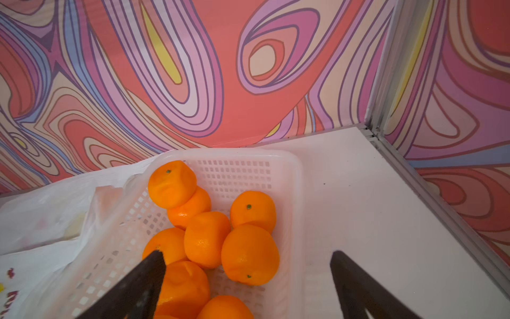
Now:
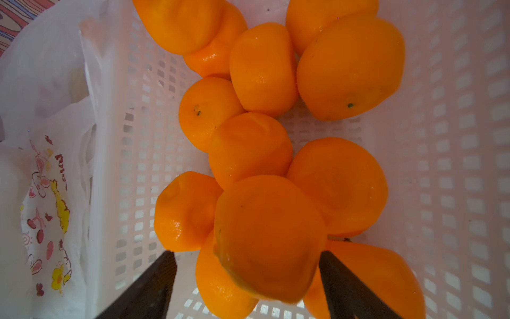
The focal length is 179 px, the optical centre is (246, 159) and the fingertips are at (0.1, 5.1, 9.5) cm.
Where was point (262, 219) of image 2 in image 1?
out of view
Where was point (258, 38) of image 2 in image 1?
[205, 219]
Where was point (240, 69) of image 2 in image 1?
[189, 232]
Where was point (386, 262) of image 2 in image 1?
out of view
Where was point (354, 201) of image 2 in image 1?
out of view
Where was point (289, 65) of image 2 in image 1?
[217, 240]
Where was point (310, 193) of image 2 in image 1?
out of view
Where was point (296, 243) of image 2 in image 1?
out of view
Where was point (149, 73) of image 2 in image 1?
[136, 222]
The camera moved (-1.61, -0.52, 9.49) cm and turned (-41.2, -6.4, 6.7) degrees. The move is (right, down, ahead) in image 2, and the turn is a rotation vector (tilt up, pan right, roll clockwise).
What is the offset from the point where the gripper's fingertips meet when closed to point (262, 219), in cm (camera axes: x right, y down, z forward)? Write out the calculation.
In image 1: out of view, so can't triangulate
Depth by eye ≈ 9.2 cm
Right of the camera ≈ 0.8 cm
Down from the camera ≈ 2.9 cm
From the fingertips = (right, down, depth) - fingertips = (0.8, 2.9, 9.2) - (0.1, 5.1, 9.5) = (0.7, -2.2, -0.3) cm
Is that point where the fingertips would close? no
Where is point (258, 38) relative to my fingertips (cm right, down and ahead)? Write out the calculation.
In image 1: (205, 219)
Lens distortion: small, but non-square pixels can throw off triangulation
Depth by eye ≈ 14.9 cm
Right of the camera ≈ 1.0 cm
Down from the camera ≈ -9.4 cm
From the fingertips = (right, down, depth) - fingertips = (1.0, -9.4, 14.9) - (0.1, 5.1, 9.5) = (0.9, -14.5, 5.4) cm
Is that point where the fingertips would close? no
